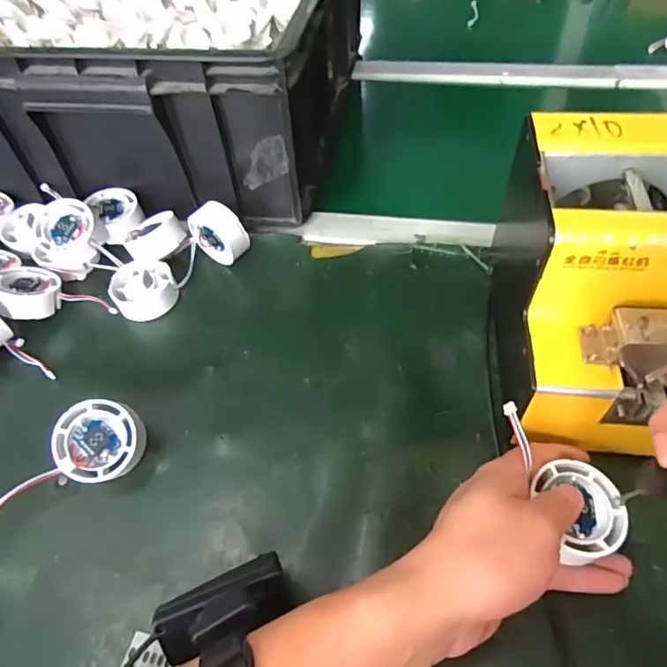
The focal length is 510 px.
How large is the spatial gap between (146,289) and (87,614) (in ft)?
0.823

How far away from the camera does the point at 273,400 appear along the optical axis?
15.52 inches

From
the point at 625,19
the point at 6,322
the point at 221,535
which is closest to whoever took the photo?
the point at 221,535

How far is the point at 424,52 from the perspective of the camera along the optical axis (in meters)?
1.073

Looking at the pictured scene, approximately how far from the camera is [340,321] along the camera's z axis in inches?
17.43

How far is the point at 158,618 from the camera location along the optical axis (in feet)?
0.867

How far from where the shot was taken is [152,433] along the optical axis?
0.375m

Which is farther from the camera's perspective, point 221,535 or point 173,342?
point 173,342

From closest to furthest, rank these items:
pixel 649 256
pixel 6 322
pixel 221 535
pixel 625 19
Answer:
pixel 649 256 < pixel 221 535 < pixel 6 322 < pixel 625 19

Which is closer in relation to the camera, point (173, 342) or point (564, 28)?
point (173, 342)

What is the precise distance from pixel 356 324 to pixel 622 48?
0.907m

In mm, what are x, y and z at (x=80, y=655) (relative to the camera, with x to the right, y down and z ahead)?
(-144, 183, 289)

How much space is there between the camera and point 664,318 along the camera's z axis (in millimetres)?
284

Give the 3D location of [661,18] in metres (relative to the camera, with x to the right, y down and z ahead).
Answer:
(0.563, -0.542, 0.874)

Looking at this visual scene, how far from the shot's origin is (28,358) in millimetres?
425

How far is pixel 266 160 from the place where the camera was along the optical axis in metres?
0.455

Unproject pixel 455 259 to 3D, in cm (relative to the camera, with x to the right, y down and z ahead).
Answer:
(11.2, -6.8, 46.7)

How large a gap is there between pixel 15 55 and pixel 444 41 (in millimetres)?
897

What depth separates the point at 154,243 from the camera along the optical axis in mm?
469

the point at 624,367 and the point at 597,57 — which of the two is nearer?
the point at 624,367

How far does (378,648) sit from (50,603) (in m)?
0.217

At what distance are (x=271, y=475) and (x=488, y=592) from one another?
0.552 feet

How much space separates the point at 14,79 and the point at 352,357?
362 mm
